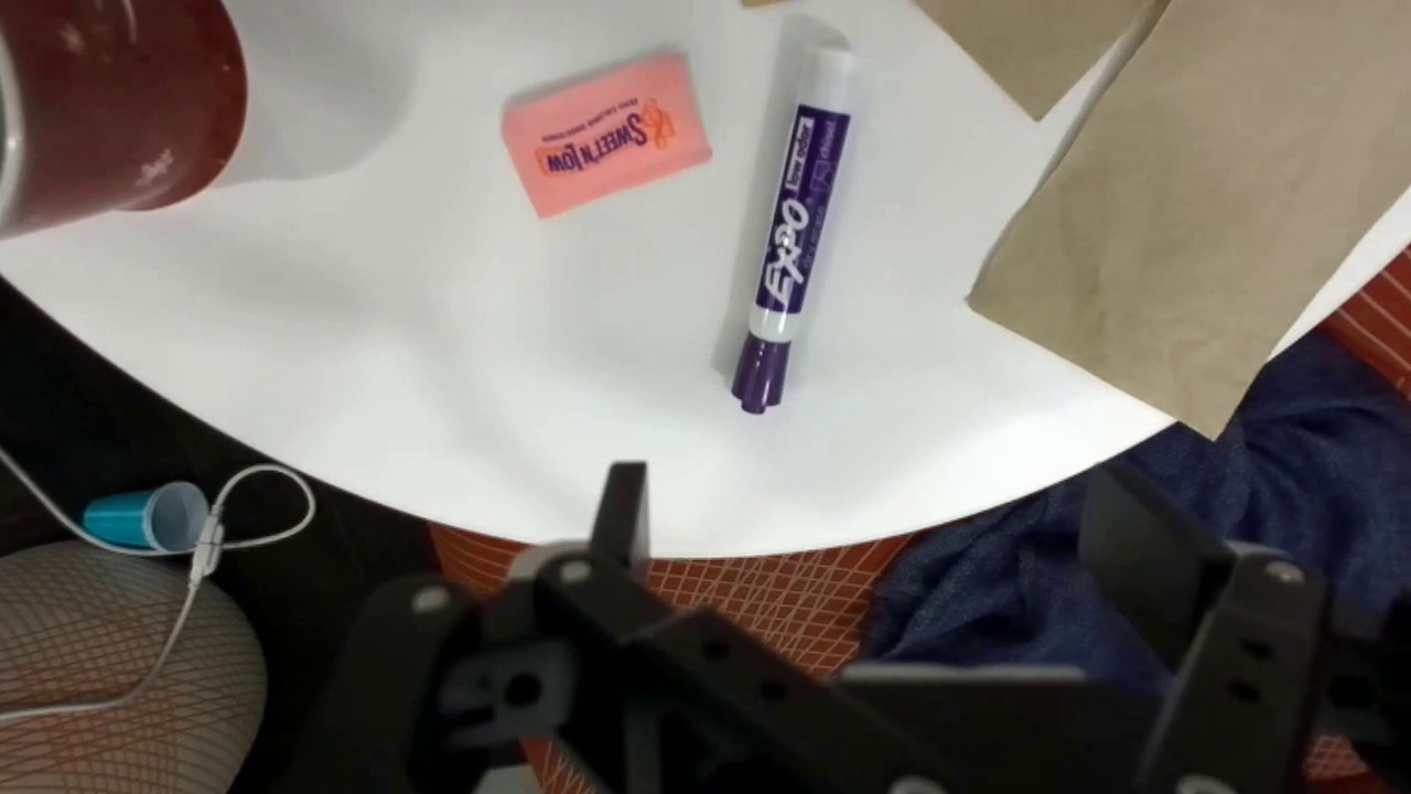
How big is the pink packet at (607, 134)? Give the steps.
Real size ≈ 6.2 cm
Edge pixels: (516, 168), (695, 102)
Size in pixels = sqrt((695 - 516)^2 + (168 - 102)^2) = 191 px
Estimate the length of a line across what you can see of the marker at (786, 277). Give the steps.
Real size ≈ 12.0 cm
Edge pixels: (756, 414), (837, 49)
Size in pixels = sqrt((837 - 756)^2 + (414 - 49)^2) = 374 px
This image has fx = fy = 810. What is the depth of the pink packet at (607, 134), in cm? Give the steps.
Distance from the camera = focal length * real size / size in pixels = 810 * 6.2 / 191 = 26.3 cm
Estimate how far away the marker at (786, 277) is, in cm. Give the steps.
Distance from the camera = focal length * real size / size in pixels = 810 * 12.0 / 374 = 26.0 cm
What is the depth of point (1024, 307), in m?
0.29
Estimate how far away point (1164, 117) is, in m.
0.26
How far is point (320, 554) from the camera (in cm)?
120.8
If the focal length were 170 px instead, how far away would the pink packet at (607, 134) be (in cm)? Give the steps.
Distance from the camera = focal length * real size / size in pixels = 170 * 6.2 / 191 = 5.5 cm
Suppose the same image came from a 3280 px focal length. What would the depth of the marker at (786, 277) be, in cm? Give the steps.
Distance from the camera = focal length * real size / size in pixels = 3280 * 12.0 / 374 = 105.2 cm
